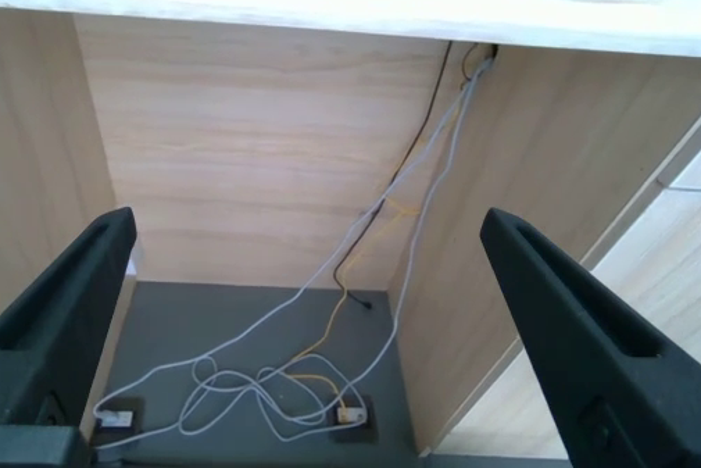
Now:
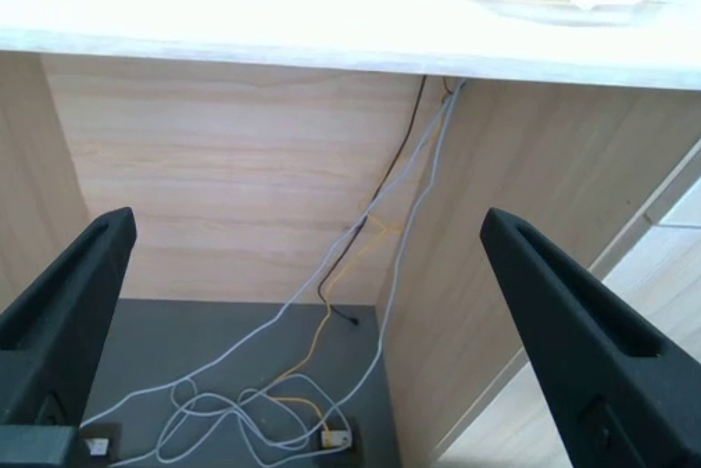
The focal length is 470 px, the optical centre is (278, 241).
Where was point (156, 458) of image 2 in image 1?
[178, 431]
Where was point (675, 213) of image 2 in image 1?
[684, 176]
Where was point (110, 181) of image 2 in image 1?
[138, 163]
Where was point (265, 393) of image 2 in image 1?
[283, 371]
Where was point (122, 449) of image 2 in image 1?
[146, 421]
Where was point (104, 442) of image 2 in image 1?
[129, 414]
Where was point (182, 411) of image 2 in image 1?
[203, 387]
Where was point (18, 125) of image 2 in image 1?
[60, 105]
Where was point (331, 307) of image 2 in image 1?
[346, 291]
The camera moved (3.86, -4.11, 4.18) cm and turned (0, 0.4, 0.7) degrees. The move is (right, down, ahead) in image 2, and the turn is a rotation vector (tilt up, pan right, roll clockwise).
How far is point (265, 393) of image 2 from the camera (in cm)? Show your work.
Same point in image 1: (283, 371)
Lens distortion: small
With the camera's turn undone = (283, 371) rotated by (0, -0.4, -0.7) degrees = (281, 371)
Parallax in y = 371 - 393 = -22 px
Pixels from centre = 371 - 241 = 130 px
Depth = (focal length * move down - pixels from centre * move ahead) / parallax = (470 * (-4.11) - 130 * 4.18) / (-22) = (-1931.7 - 543.4) / (-22) = -2475.1 / (-22) = 112.5 cm
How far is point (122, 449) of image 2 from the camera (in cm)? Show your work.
Same point in image 1: (146, 421)
Lens distortion: small
With the camera's turn undone = (146, 421) rotated by (0, -0.4, -0.7) degrees = (145, 423)
Parallax in y = 423 - 449 = -26 px
Pixels from centre = 423 - 241 = 182 px
Depth = (focal length * move down - pixels from centre * move ahead) / parallax = (470 * (-4.11) - 182 * 4.18) / (-26) = (-1931.7 - 760.76) / (-26) = -2692.46 / (-26) = 103.6 cm
